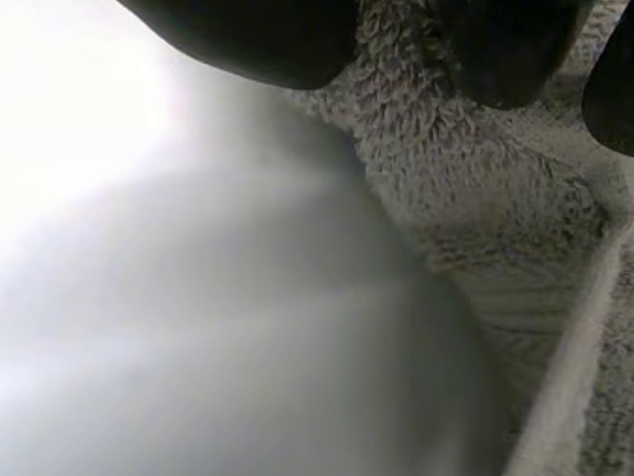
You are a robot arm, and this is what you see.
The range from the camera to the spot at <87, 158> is 15.9 centimetres.
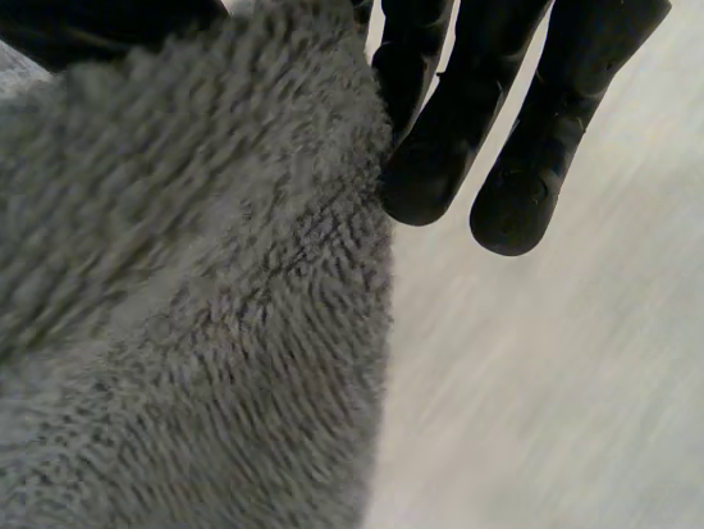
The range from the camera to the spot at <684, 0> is 57.7 centimetres.
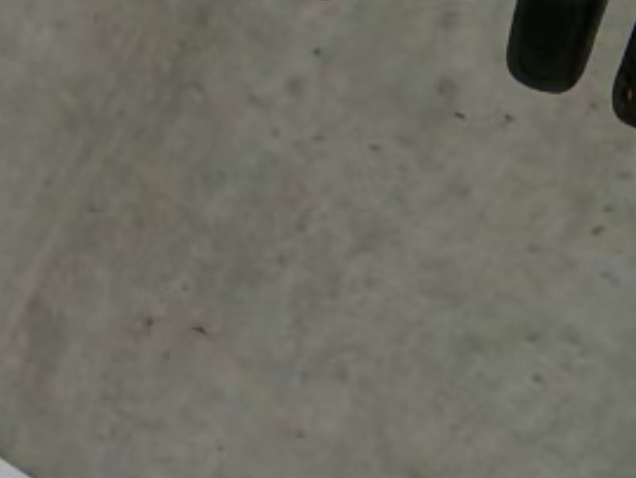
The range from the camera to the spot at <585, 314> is 63.3 centimetres.
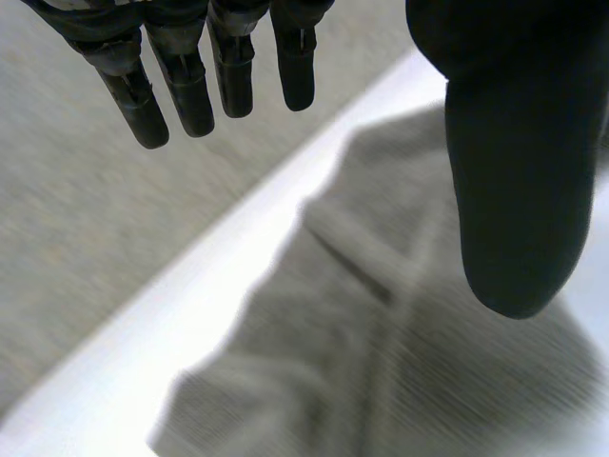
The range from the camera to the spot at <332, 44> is 80.9 centimetres.
